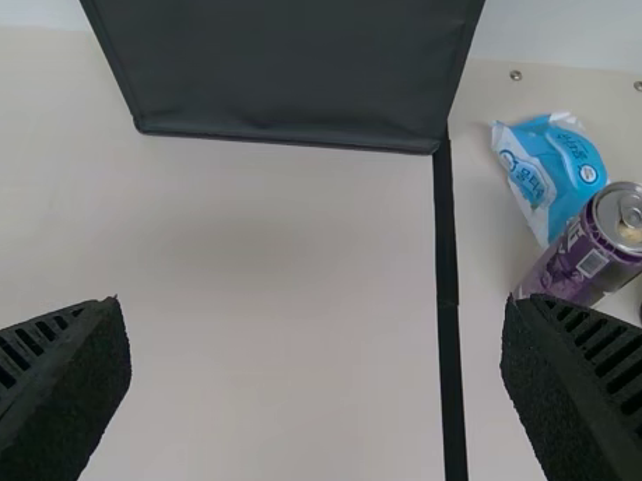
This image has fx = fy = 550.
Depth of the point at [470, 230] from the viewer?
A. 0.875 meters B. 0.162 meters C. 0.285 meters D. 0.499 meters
D.
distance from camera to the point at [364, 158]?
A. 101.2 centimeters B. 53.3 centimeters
B.
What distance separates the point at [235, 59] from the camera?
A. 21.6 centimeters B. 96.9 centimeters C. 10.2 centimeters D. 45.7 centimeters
D.
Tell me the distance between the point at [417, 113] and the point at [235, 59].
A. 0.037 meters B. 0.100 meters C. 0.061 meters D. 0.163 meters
D.
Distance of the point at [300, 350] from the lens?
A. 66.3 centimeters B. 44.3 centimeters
B.
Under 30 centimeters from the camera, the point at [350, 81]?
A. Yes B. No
B.
